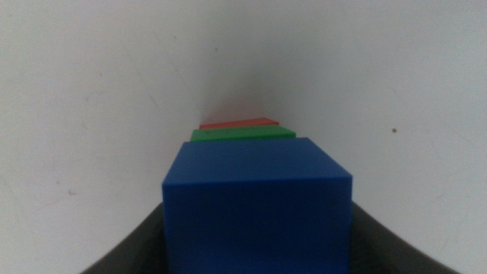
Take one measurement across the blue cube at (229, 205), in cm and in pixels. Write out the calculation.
Actual span ≈ 5.5 cm
Endpoints: (163, 205), (351, 205)
Span in the image = 351 - 163 = 188 px
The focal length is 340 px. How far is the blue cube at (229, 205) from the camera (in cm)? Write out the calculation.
Depth = focal length × actual span / span in the image = 340 × 5.5 / 188 = 9.9 cm
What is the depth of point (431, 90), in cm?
26.7
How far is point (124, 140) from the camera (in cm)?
24.6
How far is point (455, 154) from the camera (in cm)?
27.4
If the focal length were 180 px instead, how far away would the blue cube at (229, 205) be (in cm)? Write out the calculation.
Depth = focal length × actual span / span in the image = 180 × 5.5 / 188 = 5.3 cm
